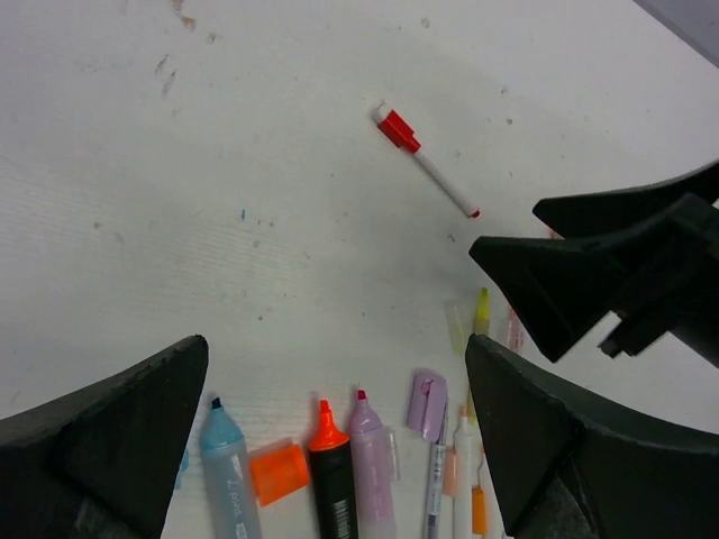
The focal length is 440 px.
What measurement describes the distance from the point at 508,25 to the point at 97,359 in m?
0.41

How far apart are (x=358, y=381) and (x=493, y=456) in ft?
0.58

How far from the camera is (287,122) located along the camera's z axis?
28.3 centimetres

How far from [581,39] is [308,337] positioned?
15.96 inches

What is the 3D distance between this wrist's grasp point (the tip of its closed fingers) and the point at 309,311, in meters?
0.14

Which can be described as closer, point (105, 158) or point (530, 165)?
point (105, 158)

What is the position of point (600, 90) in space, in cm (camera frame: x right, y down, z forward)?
(24.0, -18.7, 44.5)

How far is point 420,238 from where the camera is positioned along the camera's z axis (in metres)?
0.33

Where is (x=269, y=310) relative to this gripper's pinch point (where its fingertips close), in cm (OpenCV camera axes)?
(-5.2, -0.1, 12.1)

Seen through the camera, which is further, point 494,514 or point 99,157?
point 494,514

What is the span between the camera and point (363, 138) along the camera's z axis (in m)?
0.31

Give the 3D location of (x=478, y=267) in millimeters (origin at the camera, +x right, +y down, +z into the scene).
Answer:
(89, -4, 351)

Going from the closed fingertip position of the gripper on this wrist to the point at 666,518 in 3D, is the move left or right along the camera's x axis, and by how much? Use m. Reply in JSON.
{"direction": "right", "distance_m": 0.049}

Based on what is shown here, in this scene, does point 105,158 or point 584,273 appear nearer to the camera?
point 584,273

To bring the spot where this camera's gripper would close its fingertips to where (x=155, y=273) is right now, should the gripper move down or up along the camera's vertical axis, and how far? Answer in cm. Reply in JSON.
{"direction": "up", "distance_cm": 2.4}

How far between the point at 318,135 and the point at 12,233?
7.01 inches

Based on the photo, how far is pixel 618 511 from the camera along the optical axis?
6.7cm

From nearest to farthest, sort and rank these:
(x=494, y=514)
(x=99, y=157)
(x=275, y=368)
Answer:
(x=99, y=157), (x=275, y=368), (x=494, y=514)

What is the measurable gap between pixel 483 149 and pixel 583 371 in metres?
0.22

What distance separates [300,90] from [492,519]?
34.7 centimetres

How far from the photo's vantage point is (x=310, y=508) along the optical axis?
0.27m

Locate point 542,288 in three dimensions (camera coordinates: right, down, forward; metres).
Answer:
(0.093, 0.008, 0.232)

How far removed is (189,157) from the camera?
0.25 metres

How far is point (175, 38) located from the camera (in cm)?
25.4

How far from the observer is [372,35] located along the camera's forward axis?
1.044ft

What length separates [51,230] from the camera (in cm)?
22.0

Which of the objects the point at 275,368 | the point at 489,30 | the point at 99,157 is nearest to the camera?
the point at 99,157
